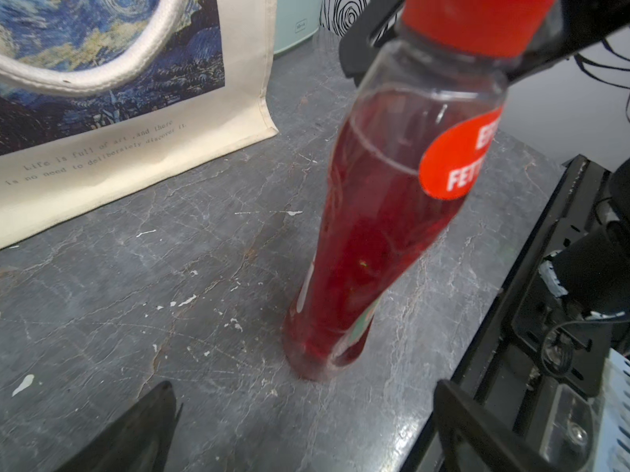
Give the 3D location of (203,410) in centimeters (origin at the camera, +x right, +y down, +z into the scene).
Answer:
(-7.1, 10.3, 16.2)

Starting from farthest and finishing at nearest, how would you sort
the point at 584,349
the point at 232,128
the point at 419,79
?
the point at 232,128
the point at 584,349
the point at 419,79

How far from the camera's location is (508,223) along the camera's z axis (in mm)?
328

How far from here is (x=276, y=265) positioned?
231 mm

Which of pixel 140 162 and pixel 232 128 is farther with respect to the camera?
pixel 232 128

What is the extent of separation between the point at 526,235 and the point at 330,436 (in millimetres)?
305

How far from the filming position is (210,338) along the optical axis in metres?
0.187

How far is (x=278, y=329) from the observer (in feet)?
0.660

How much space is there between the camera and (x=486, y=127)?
0.066 metres

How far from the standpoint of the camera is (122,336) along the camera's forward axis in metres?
0.175

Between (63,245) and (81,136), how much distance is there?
82 mm

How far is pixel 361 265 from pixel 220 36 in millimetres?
238

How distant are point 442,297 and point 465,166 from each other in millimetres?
206

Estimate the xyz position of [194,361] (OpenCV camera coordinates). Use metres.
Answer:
(-0.083, 0.080, 0.176)

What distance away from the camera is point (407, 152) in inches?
2.63

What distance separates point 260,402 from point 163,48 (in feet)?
0.814

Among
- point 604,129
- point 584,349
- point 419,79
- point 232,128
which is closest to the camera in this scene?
point 419,79

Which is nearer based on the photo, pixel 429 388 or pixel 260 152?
pixel 429 388

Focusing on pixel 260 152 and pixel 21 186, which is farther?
pixel 260 152

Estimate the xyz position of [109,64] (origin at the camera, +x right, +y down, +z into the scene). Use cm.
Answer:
(-14.0, -10.9, 17.4)

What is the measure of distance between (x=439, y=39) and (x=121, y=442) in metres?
0.117

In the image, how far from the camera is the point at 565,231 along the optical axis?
0.318 metres

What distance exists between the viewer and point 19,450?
0.439 feet
